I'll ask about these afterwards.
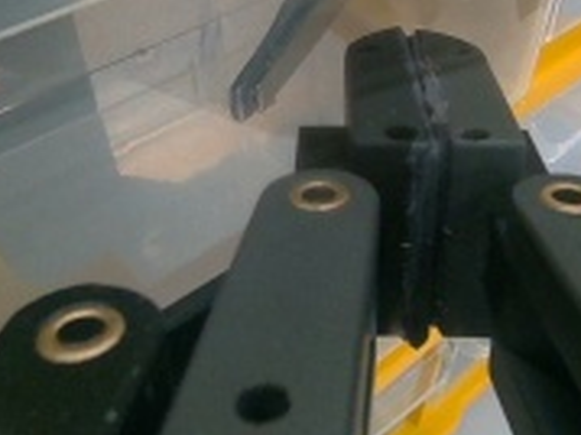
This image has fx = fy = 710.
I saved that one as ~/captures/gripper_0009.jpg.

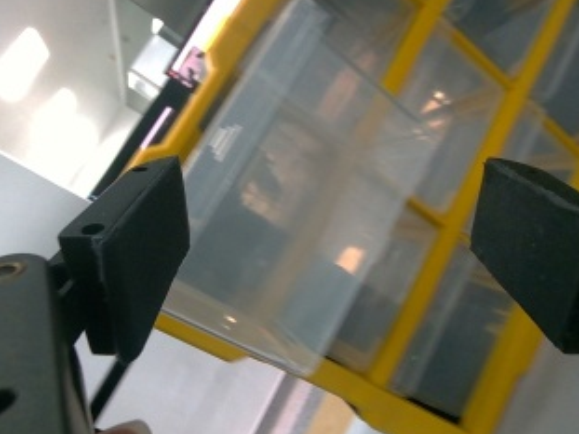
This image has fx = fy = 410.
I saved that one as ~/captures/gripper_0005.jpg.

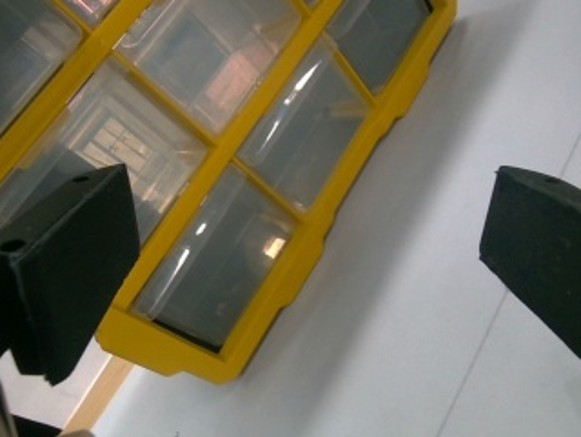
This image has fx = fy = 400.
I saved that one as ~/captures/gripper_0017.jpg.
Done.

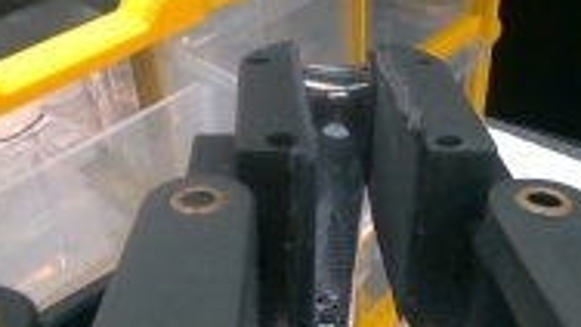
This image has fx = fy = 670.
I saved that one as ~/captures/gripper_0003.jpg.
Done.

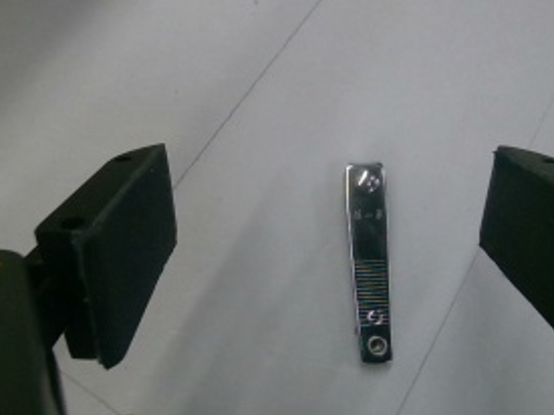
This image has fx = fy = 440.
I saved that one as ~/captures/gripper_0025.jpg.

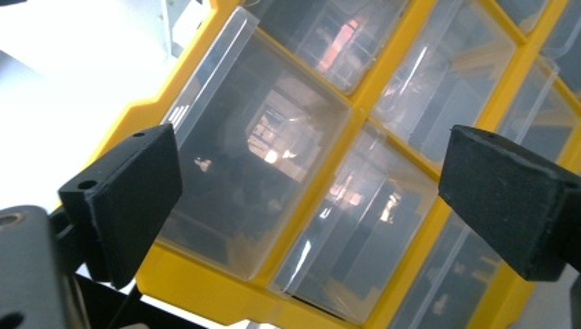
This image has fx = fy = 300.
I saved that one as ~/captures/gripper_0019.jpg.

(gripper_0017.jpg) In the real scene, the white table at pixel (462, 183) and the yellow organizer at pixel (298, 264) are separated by 13.1 centimetres, point to point.
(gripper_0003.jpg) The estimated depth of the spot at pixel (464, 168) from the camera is 8.6 centimetres.
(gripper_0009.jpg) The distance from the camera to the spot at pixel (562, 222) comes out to 7.4 centimetres.
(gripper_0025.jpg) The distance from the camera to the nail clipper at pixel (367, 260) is 12.4 centimetres.
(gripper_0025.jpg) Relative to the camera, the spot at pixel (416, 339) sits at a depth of 12.4 centimetres.
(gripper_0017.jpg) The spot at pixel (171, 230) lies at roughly 24.9 centimetres from the camera.
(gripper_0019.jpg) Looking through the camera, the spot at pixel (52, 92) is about 131.2 centimetres away.
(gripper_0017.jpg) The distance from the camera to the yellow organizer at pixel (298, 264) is 30.5 centimetres.
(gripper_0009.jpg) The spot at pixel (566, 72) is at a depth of 16.1 centimetres.
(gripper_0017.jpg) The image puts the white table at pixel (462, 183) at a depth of 26.9 centimetres.
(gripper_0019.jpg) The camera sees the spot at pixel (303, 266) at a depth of 17.2 centimetres.
